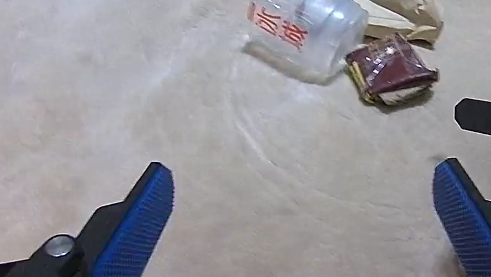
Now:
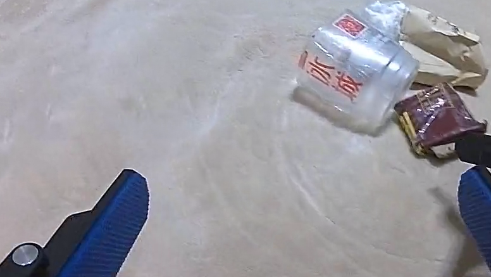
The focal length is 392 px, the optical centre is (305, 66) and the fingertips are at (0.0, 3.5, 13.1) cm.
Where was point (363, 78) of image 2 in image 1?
[308, 26]
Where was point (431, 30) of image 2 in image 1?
out of view
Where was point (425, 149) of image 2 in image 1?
[373, 96]
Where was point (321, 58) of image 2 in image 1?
[268, 9]
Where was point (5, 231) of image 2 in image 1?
out of view
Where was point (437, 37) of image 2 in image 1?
out of view
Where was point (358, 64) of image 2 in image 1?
[304, 13]
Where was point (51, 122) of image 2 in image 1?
[15, 80]
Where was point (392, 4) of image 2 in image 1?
out of view
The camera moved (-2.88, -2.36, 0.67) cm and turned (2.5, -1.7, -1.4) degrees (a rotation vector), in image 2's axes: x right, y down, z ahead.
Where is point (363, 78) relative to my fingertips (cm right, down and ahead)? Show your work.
In image 1: (308, 26)
Lens distortion: small
Corrected for the turn = (308, 26) rotated by (-2.5, 1.7, 1.4) degrees = (320, 43)
Shift in x = 320 - 363 = -43 px
Pixels from centre = 320 - 305 = 15 px
Depth = (focal length * move right - pixels from centre * move ahead) / shift = (392 * (-2.88) - 15 * 0.67) / (-43) = (-1128.96 - 10.05) / (-43) = -1139.01 / (-43) = 26.5 cm
Right of the camera = (x - centre x) * depth / focal length = (363 - 305) * 26.5 / 392 = 3.9 cm
Down from the camera = (y - centre y) * depth / focal length = (78 - 66) * 26.5 / 392 = 0.8 cm
From the fingertips = (right, down, depth) - fingertips = (3.9, 0.8, 26.5) - (0.0, 3.5, 13.1) = (3.9, -2.7, 13.4) cm
Would the fingertips close on that exact spot? no
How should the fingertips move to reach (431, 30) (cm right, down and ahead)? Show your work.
In image 1: out of view, so can't triangulate
Depth ≈ 32.9 cm
Right of the camera ≈ 11.0 cm
Down from the camera ≈ -3.2 cm
From the fingertips = (right, down, depth) - fingertips = (11.0, -3.2, 32.9) - (0.0, 3.5, 13.1) = (11.0, -6.7, 19.8) cm
Would the fingertips close on that exact spot? no
